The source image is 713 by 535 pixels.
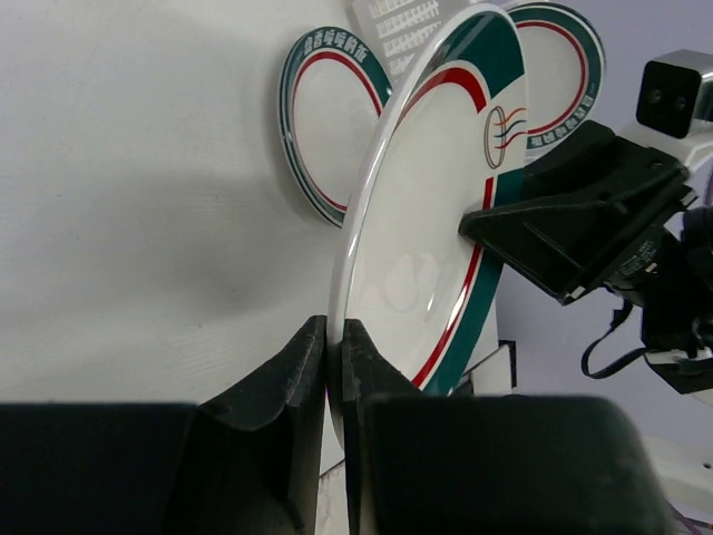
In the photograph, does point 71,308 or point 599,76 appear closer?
point 71,308

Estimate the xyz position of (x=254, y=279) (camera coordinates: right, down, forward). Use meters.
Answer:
(-0.080, 0.004, 0.359)

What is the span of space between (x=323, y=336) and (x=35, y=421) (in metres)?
0.097

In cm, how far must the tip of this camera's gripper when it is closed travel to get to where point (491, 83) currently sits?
13.5

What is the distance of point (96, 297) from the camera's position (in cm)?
26.2

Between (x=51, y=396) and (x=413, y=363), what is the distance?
0.203 meters

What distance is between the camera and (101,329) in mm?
264

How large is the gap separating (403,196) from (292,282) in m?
0.226

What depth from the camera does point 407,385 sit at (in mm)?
87

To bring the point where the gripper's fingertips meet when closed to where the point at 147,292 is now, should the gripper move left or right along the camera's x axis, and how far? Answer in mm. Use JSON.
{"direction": "left", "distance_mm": 130}

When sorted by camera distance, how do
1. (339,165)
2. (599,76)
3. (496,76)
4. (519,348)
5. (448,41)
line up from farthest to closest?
(519,348) → (599,76) → (339,165) → (496,76) → (448,41)

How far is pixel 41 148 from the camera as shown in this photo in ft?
0.787

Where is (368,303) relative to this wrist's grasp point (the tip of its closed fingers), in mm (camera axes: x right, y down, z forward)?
(12, -5, 31)

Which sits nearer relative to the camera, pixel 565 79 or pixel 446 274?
pixel 446 274

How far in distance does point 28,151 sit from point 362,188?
0.216m

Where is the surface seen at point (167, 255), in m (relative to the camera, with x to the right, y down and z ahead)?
(-0.127, -0.013, 0.298)

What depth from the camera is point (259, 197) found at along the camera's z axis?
363mm

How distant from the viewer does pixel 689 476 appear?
0.440 m

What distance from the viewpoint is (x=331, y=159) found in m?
0.434

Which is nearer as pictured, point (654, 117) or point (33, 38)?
point (33, 38)

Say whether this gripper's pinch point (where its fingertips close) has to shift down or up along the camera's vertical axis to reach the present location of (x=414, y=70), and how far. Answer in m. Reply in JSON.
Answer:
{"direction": "up", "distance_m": 0.081}

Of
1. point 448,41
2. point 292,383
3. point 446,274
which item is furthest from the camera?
point 446,274

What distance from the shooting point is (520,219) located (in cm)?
24.1

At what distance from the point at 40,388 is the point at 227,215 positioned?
166mm

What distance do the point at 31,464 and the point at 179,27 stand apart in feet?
1.152

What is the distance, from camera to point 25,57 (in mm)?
235

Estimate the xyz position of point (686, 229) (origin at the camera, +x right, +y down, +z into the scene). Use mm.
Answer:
(225, -31, 289)
